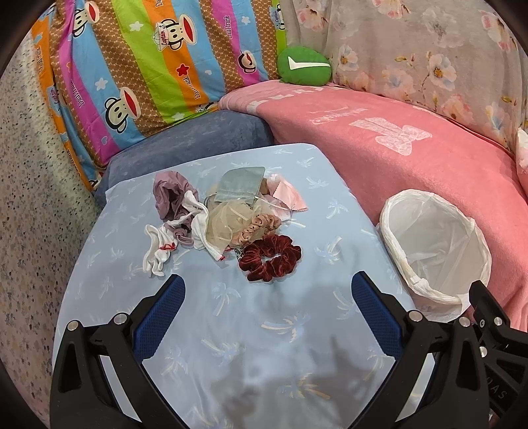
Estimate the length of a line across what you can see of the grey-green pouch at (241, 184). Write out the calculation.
Physical size ~ 7.4 cm
Endpoints: (219, 182), (260, 186)
Apparent size = sqrt((260 - 219)**2 + (186 - 182)**2) = 41 px
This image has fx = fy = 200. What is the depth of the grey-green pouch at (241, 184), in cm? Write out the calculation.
Depth = focal length * physical size / apparent size = 200 * 7.4 / 41 = 36.1 cm
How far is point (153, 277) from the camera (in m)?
0.289
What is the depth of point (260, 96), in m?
0.875
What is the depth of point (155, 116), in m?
0.815
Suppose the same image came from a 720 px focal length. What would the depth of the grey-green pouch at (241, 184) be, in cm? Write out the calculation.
Depth = focal length * physical size / apparent size = 720 * 7.4 / 41 = 130.0 cm
